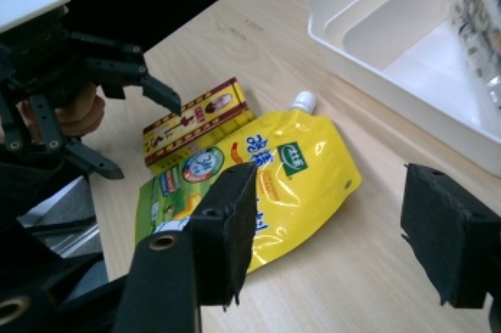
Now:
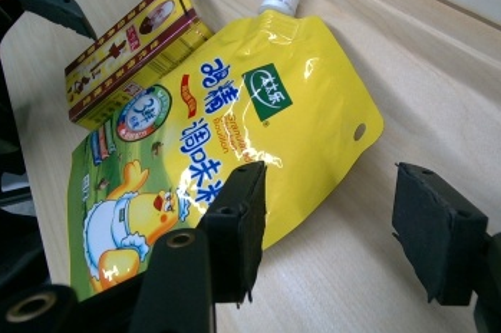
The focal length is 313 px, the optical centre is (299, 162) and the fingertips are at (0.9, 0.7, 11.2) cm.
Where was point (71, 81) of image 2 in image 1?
[147, 138]
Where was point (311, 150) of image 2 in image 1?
[318, 194]
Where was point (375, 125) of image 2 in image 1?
[357, 180]
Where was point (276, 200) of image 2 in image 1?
[293, 225]
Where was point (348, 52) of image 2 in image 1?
[344, 140]
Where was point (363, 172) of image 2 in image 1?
[349, 213]
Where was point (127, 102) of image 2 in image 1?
[189, 156]
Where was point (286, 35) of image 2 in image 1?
[306, 125]
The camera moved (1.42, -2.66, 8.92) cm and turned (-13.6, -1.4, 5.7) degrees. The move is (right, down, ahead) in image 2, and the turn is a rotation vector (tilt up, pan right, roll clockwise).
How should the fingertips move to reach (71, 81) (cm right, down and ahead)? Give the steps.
Same point in image 1: (147, 138)
Lens distortion: small
Corrected for the turn = (147, 138) rotated by (13.6, 1.4, -5.7) degrees = (145, 77)
Parallax in x = 145 - 71 = 74 px
Pixels from centre = 145 - 299 = -154 px
Depth = (focal length × move right - pixels from centre × move ahead) / parallax = (313 × 1.42 - (-154) × 8.92) / 74 = (444.46 - (-1373.68)) / 74 = 1818.14 / 74 = 24.6 cm
Right of the camera ≈ -18.2 cm
Down from the camera ≈ -6.4 cm
From the fingertips = (right, down, depth) - fingertips = (-18.2, -6.4, 24.6) - (0.9, 0.7, 11.2) = (-19.1, -7.1, 13.4) cm
Would closing now pinch that exact spot? no
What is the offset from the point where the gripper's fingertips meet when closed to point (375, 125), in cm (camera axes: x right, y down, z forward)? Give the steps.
Same point in image 1: (357, 180)
Lens distortion: small
Corrected for the turn = (357, 180) rotated by (13.6, 1.4, -5.7) degrees = (364, 99)
Parallax in y = 99 - 125 = -26 px
Pixels from centre = 99 - 162 = -63 px
Depth = (focal length × move down - pixels from centre × move ahead) / parallax = (313 × (-2.66) - (-63) × 8.92) / (-26) = (-832.58 - (-561.96)) / (-26) = -270.62 / (-26) = 10.4 cm
Right of the camera = (x - centre x) × depth / focal length = (375 - 299) × 10.4 / 313 = 2.5 cm
Down from the camera = (y - centre y) × depth / focal length = (125 - 162) × 10.4 / 313 = -1.2 cm
From the fingertips = (right, down, depth) - fingertips = (2.5, -1.2, 10.4) - (0.9, 0.7, 11.2) = (1.6, -1.9, -0.8) cm
Would closing now pinch that exact spot? no
